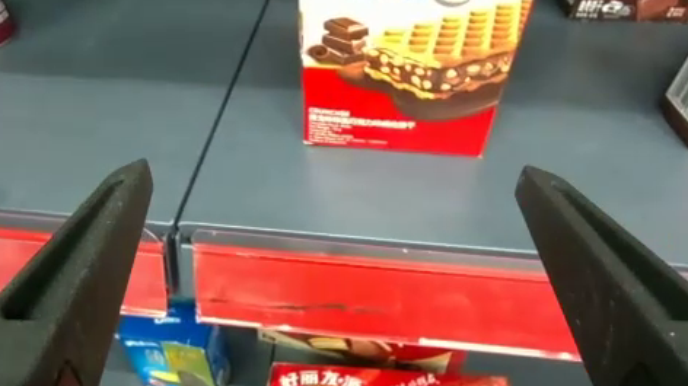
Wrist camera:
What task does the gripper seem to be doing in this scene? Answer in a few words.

picking or stocking shelf items

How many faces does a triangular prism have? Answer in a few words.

five faces

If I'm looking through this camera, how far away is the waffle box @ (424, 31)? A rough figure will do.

~8 inches.

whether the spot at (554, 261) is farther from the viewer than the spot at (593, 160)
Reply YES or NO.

NO.

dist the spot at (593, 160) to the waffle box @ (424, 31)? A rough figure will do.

~5 inches.

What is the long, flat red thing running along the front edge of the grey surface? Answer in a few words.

a shelf label strip

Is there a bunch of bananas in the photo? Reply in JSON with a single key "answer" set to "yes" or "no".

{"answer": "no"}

